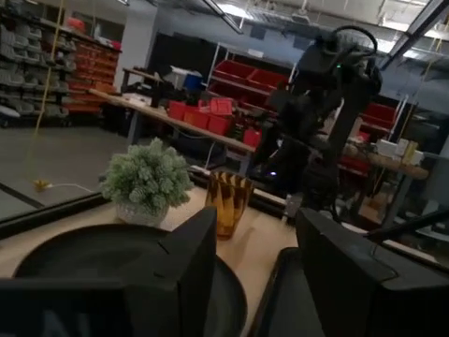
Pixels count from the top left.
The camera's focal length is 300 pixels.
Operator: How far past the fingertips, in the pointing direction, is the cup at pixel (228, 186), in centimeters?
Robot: 41.0
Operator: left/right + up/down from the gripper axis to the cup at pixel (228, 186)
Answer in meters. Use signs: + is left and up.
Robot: [+0.022, -0.158]
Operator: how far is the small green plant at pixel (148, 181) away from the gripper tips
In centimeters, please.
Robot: 39.4
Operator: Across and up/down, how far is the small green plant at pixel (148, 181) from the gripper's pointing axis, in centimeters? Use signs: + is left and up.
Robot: [+14.6, -12.2]
